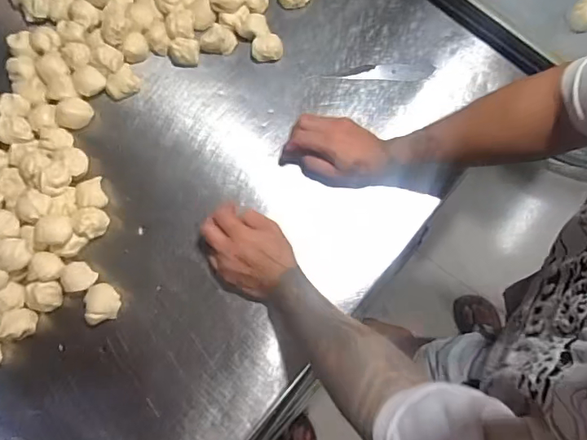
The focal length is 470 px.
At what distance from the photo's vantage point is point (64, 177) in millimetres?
657

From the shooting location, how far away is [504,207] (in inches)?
55.25

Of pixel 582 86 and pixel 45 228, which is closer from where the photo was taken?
pixel 582 86

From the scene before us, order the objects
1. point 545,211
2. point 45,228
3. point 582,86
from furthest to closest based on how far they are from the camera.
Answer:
point 545,211 → point 45,228 → point 582,86

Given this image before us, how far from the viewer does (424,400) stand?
360mm

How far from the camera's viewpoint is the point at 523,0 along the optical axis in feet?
2.15

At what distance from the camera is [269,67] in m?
0.72

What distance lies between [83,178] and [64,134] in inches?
2.78

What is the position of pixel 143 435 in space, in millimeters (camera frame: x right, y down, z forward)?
(-191, 276, 630)

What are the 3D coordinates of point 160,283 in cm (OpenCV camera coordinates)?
(-18.1, 8.7, 66.4)

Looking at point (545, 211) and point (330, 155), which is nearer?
point (330, 155)

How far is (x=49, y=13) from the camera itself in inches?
28.37

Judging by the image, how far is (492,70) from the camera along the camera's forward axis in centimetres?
69.1

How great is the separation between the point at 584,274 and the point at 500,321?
1.04 m

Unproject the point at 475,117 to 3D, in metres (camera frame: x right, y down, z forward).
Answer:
(0.206, -0.116, 0.522)

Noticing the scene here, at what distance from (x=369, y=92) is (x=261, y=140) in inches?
7.07

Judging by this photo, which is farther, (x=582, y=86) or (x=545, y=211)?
(x=545, y=211)

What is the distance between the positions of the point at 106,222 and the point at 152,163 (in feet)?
0.34

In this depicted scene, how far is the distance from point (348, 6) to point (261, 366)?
55.3cm

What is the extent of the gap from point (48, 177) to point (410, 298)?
1068 millimetres

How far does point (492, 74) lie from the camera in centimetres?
69.0

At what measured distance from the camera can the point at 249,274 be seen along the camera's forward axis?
60.7cm

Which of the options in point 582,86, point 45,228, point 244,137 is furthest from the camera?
point 244,137
